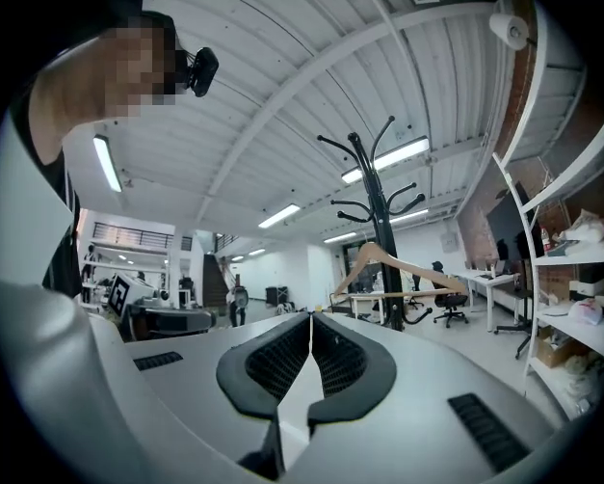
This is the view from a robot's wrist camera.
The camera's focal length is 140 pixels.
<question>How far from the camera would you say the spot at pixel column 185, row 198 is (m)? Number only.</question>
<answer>2.5</answer>
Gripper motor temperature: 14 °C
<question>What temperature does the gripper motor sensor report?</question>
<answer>14 °C</answer>
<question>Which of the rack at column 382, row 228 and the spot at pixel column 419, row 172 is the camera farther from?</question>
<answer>spot at pixel column 419, row 172</answer>
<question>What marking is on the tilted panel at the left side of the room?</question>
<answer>It has a black and white blocky square pattern on it.</answer>
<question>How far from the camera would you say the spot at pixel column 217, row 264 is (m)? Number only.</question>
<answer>5.7</answer>
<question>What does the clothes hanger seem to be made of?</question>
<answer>Wood</answer>
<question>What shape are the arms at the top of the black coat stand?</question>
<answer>They are curved hooks that branch outward and end in small round knobs.</answer>
